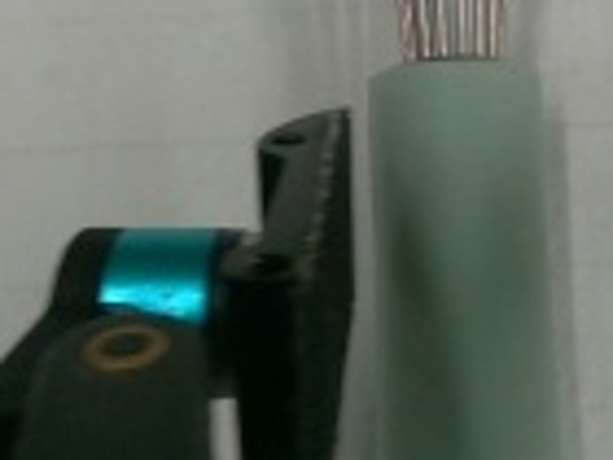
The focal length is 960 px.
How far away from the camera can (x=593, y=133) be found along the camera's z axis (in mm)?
134

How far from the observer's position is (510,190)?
0.301ft

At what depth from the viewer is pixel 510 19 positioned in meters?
0.14

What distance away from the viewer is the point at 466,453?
0.300ft

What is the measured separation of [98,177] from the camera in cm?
14.4

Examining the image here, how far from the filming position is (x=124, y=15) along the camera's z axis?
0.480ft

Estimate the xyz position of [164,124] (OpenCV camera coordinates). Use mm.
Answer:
(-21, -16, 143)

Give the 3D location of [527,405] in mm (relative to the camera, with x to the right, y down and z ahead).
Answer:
(21, 17, 91)

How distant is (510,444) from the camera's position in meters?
0.09

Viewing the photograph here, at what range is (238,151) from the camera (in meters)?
0.14

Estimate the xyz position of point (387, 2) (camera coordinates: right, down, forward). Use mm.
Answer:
(12, -34, 141)

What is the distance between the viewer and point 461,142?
9.1cm
